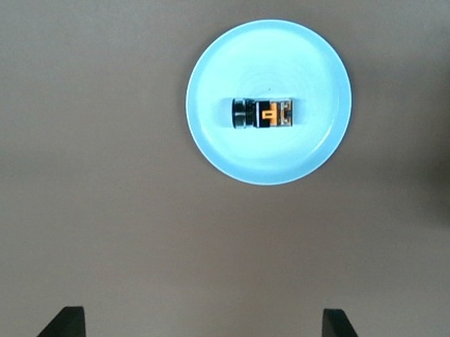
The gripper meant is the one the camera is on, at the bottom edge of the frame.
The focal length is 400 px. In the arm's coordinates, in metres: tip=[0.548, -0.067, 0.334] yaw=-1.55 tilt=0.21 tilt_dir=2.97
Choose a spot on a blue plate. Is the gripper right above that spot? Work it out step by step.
Blue plate: at (218, 137)
Going straight down, the gripper lands at: (231, 148)
Offset right in the picture ≈ -0.015 m
Offset up in the picture ≈ 0.014 m
Picture right, in the arm's axes = (cos(yaw), sin(yaw)) = (cos(-1.55), sin(-1.55)) = (0.021, -1.000)
Picture up, in the arm's axes = (-sin(yaw), cos(yaw)) = (1.000, 0.021)
Move = offset right × picture right + offset up × picture up = -0.015 × (0.021, -1.000) + 0.014 × (1.000, 0.021) = (0.014, 0.015) m
Goal = tip + move = (0.548, -0.067) + (0.014, 0.015) = (0.562, -0.052) m
Length of the move = √(0.014² + 0.015²) = 0.021 m
Lined up (within 0.02 m)? 0.021 ≥ 0.02, so no
